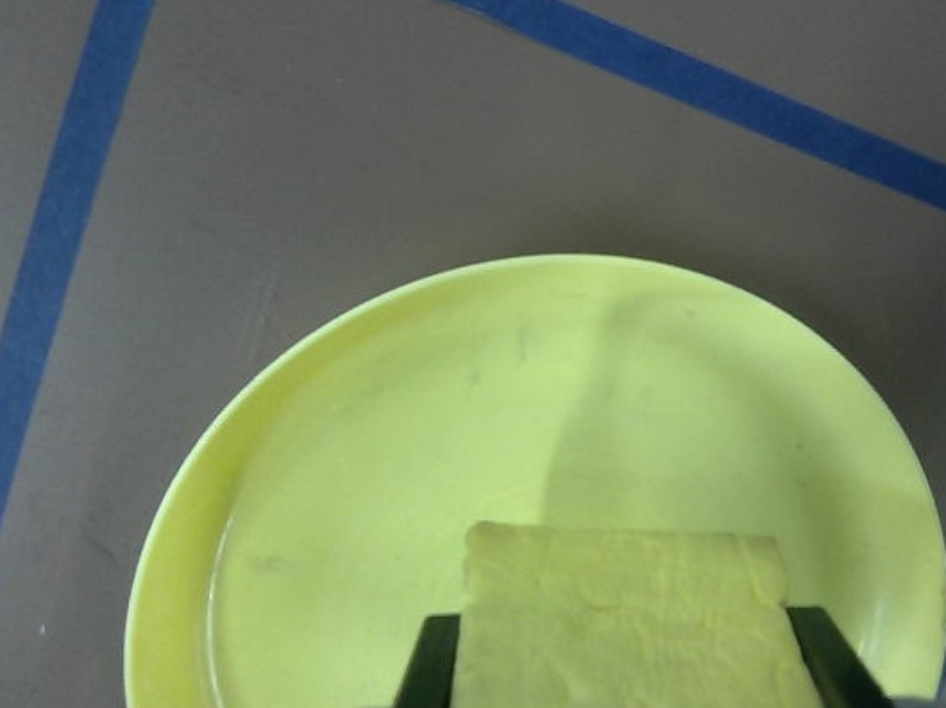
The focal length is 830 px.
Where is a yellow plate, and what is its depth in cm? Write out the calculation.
Pixel: (598, 390)
Endpoints: (147, 544), (912, 453)
Size in pixels = sqrt((912 - 147)^2 + (544 - 453)^2) = 770 px
Actual size: about 17.1 cm
Distance = focal length * actual size / size in pixels = 830 * 17.1 / 770 = 18.4 cm
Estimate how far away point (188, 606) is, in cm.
18.5
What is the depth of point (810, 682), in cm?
12.7
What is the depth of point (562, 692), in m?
0.122
